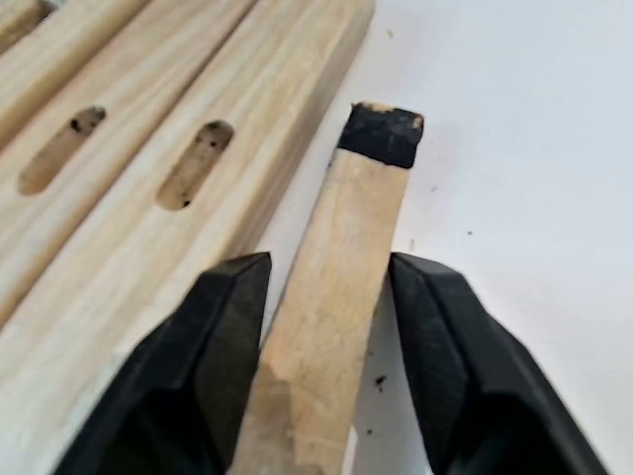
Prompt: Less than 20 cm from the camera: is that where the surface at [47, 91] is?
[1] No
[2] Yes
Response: 2

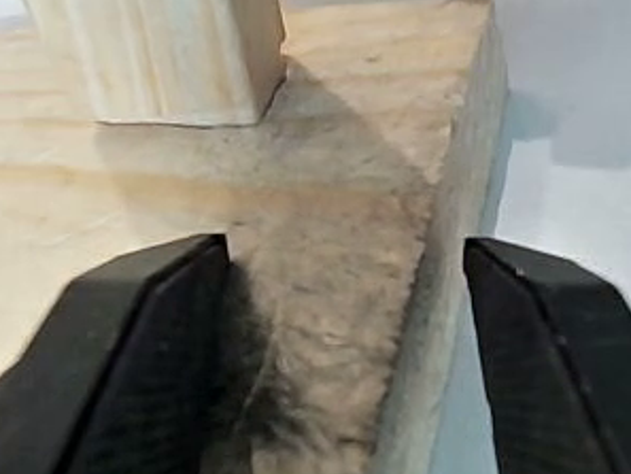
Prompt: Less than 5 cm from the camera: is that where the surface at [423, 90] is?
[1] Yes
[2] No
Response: 2

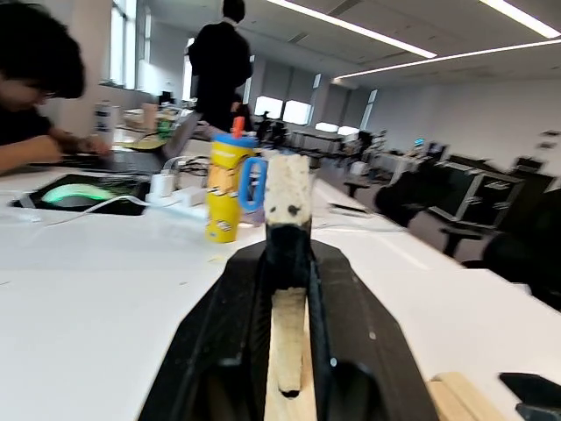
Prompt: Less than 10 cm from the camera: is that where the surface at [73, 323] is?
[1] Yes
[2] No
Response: 2

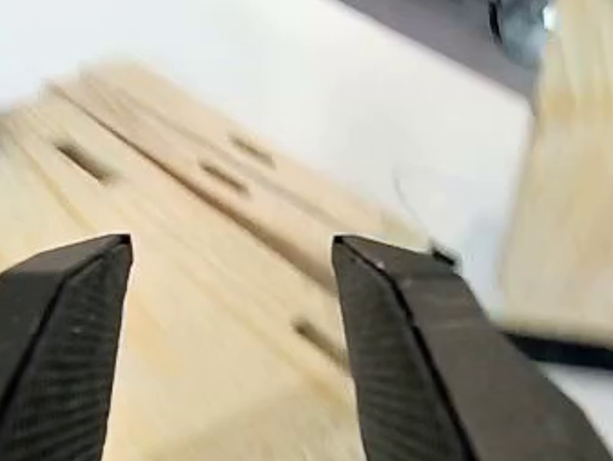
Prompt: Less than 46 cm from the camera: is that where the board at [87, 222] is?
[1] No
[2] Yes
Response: 2

